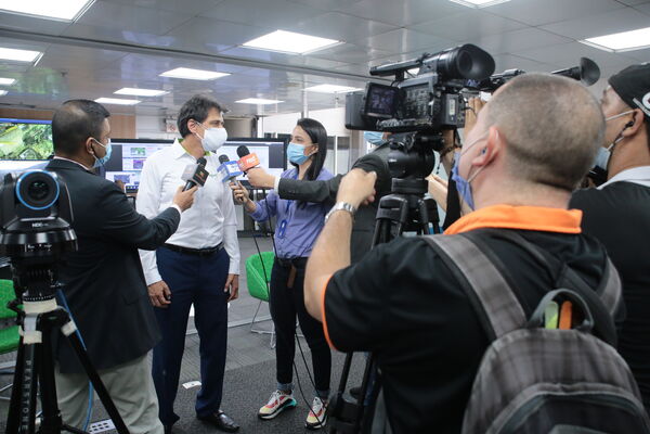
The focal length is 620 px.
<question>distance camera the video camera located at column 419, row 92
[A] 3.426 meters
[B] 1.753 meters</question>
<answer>[B] 1.753 meters</answer>
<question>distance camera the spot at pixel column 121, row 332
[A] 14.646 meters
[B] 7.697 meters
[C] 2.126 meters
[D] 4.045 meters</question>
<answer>[C] 2.126 meters</answer>
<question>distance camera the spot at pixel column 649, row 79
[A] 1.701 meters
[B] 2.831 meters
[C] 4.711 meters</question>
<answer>[A] 1.701 meters</answer>
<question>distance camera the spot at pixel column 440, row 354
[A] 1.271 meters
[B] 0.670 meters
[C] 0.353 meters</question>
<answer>[A] 1.271 meters</answer>
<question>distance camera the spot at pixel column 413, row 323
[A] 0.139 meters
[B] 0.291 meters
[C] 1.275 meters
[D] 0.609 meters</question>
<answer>[C] 1.275 meters</answer>
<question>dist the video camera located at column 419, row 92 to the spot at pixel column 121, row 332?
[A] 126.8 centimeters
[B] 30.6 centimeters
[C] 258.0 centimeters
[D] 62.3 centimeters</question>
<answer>[A] 126.8 centimeters</answer>
